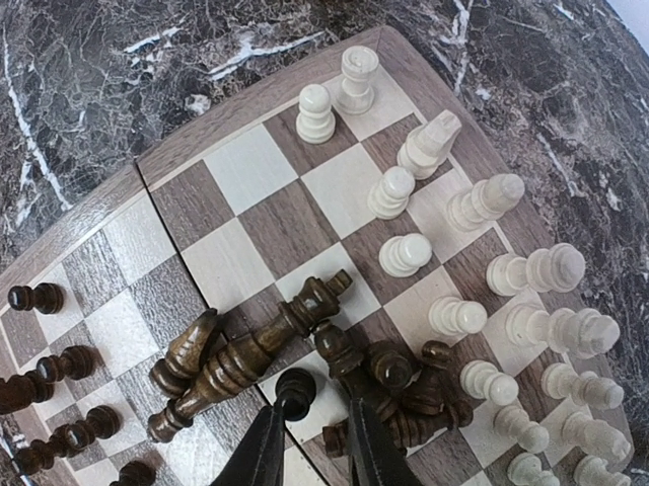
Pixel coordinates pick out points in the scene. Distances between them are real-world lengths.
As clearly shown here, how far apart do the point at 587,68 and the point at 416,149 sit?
196 mm

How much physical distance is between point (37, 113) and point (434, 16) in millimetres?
275

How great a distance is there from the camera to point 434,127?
0.104 meters

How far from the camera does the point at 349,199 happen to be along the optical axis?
13.8cm

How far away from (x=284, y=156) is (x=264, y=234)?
0.034 meters

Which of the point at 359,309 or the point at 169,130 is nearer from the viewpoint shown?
the point at 359,309

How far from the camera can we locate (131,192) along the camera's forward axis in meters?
0.139

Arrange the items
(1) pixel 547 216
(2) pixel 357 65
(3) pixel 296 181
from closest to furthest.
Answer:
(2) pixel 357 65
(3) pixel 296 181
(1) pixel 547 216

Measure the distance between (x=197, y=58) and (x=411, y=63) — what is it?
122 mm

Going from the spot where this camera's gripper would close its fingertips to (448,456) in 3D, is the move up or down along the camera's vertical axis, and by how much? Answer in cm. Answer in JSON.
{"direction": "down", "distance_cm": 3.9}

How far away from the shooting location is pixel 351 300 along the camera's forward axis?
133mm

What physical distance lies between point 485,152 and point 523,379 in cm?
10.4

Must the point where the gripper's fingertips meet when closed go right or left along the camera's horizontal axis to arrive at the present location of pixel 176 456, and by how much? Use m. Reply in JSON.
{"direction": "left", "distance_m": 0.061}

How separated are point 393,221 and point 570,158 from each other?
0.435 feet

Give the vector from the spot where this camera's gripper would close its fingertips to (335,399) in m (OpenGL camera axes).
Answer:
(0.007, -0.009, -0.033)

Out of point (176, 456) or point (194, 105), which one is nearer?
point (176, 456)

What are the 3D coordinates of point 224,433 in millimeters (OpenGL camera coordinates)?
(-37, -78, -125)

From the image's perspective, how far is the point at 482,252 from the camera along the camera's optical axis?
0.135m

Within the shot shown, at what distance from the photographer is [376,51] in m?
0.149

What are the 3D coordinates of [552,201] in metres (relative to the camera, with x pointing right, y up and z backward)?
(0.133, 0.023, -0.163)

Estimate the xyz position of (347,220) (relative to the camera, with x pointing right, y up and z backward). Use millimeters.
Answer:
(13, 9, -137)

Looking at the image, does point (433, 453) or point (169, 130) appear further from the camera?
point (169, 130)

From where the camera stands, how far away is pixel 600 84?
0.174 m

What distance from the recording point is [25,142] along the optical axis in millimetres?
174

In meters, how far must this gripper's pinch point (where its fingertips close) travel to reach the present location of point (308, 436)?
0.040

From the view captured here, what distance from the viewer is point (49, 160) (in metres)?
0.171

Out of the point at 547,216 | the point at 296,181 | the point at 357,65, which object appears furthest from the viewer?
the point at 547,216
